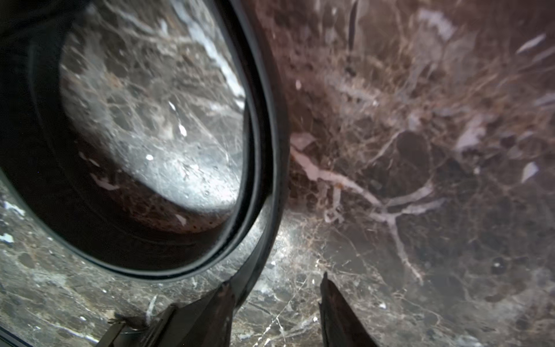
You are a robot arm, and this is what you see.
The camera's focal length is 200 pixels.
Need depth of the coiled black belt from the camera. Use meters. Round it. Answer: 0.11
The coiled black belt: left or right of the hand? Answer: left
